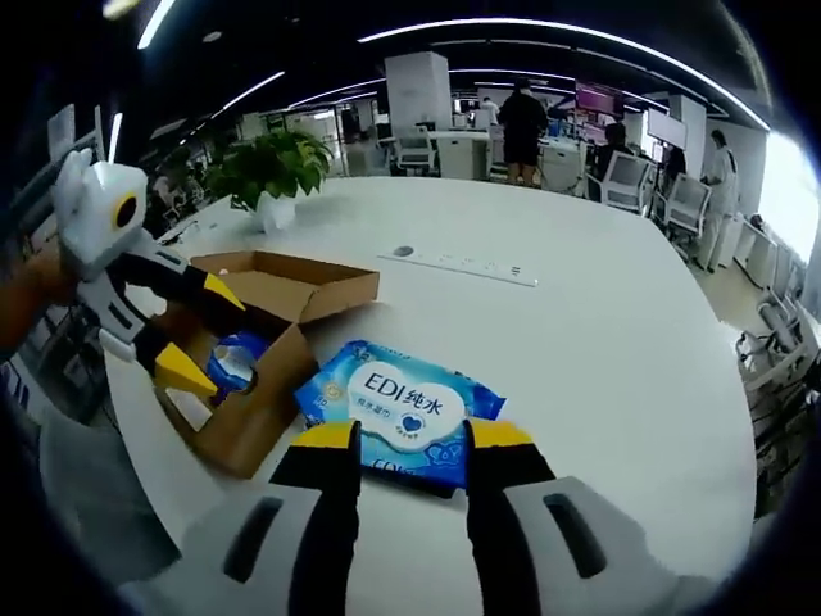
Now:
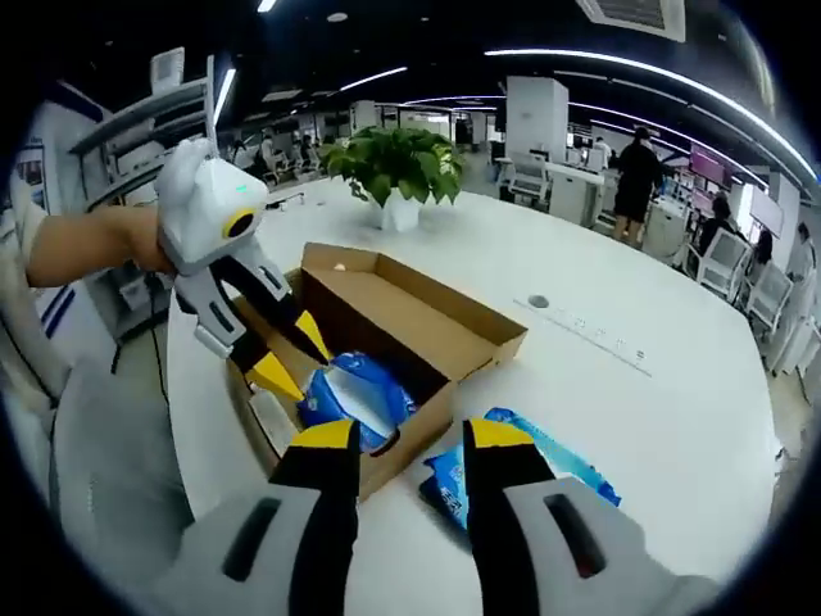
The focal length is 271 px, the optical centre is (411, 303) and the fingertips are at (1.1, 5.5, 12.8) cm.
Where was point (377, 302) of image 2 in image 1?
[253, 289]
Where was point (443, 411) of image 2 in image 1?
[297, 351]
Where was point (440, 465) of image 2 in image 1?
[301, 395]
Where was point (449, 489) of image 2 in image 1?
[314, 415]
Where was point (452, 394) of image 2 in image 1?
[308, 339]
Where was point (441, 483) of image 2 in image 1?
[306, 411]
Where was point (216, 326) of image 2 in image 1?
[116, 326]
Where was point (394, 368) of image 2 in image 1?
[269, 334]
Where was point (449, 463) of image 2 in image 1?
[312, 394]
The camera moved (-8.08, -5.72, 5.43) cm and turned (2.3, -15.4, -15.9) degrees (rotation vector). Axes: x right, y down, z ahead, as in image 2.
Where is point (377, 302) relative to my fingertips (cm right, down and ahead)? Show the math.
Match in image 1: (253, 289)
Lens distortion: too large to triangulate
Estimated depth ≈ 36.2 cm
Right of the camera = (x − centre x) × depth ÷ focal length = (377 − 411) × 36.2 ÷ 271 = -4.5 cm
Down from the camera = (y − centre y) × depth ÷ focal length = (302 − 303) × 36.2 ÷ 271 = -0.1 cm
From the fingertips = (right, down, depth) − fingertips = (-4.5, -0.1, 36.2) − (1.1, 5.5, 12.8) = (-5.6, -5.6, 23.4) cm
If I closed now, would that point be between the fingertips? no
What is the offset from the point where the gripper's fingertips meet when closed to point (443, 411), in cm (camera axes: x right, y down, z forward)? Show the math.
Match in image 1: (297, 351)
Lens distortion: too large to triangulate
Estimated depth ≈ 21.7 cm
Right of the camera ≈ 2.7 cm
Down from the camera ≈ 9.2 cm
From the fingertips = (right, down, depth) − fingertips = (2.7, 9.2, 21.7) − (1.1, 5.5, 12.8) = (1.6, 3.7, 8.9) cm
If I closed now, would that point be between the fingertips? no
